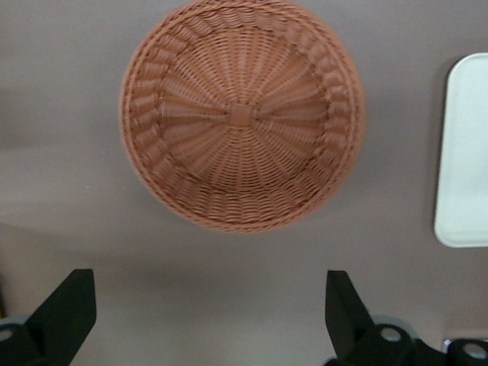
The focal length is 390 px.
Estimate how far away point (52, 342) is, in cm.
11.5
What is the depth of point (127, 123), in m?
0.476
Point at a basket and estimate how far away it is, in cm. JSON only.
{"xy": [243, 109], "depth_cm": 50.7}
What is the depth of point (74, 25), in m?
0.499
